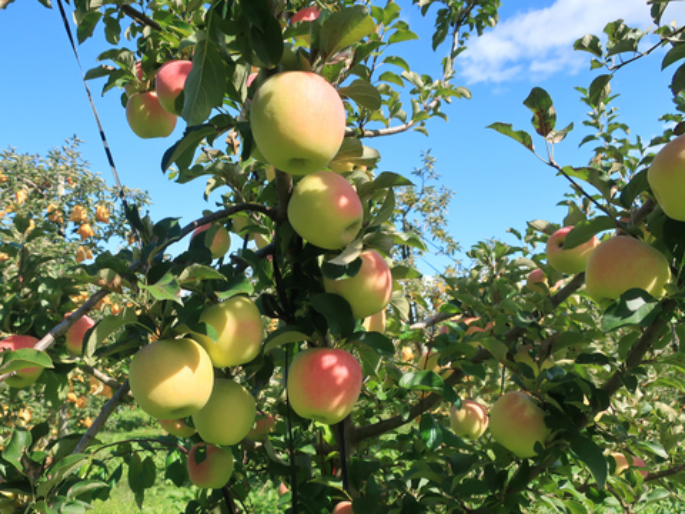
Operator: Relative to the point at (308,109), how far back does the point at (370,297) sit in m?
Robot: Approx. 0.09 m.
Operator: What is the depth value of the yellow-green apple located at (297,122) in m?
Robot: Approx. 0.48 m.
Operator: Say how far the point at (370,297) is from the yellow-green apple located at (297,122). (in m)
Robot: Approx. 0.18 m.
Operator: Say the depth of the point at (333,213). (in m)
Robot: Approx. 0.52 m.
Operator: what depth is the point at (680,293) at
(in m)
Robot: Approx. 0.54 m.
